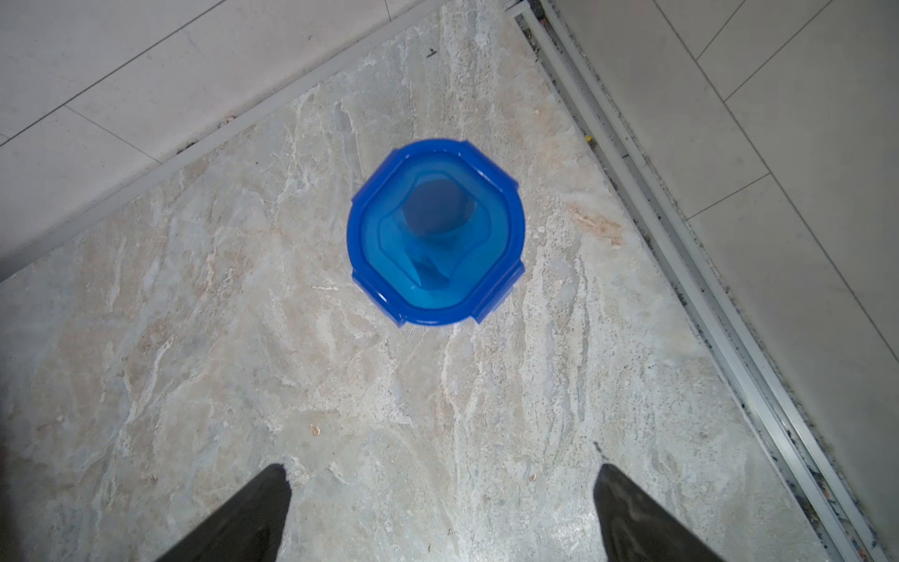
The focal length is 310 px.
**Question:** Is my hand over to the left of the metal track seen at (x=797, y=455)? True or false?
**Answer:** true

**Question:** Is the blue lid down or up from the metal track, going by the image?
**Answer:** up

**Question:** To place the metal track at the blue lid, which direction across the image would it travel, left or right?
**Answer:** left

**Question:** Is the blue lid farther from the camera or closer to it than the metal track?
**Answer:** closer

